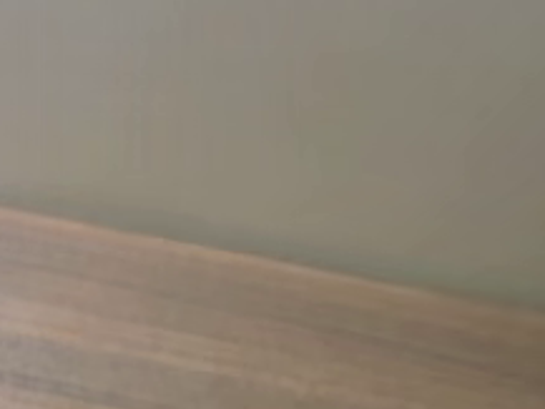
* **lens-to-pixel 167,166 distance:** 665mm
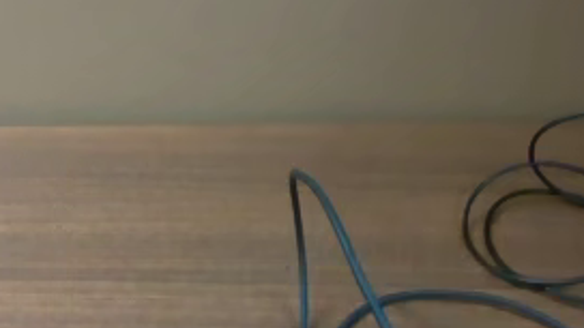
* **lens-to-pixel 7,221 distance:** 470mm
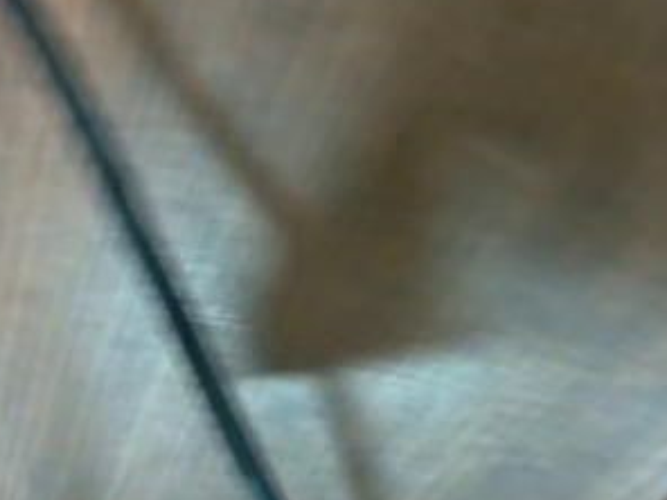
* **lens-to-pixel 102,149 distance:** 104mm
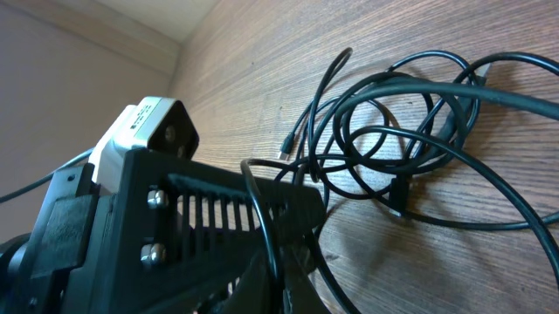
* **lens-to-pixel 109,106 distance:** 791mm
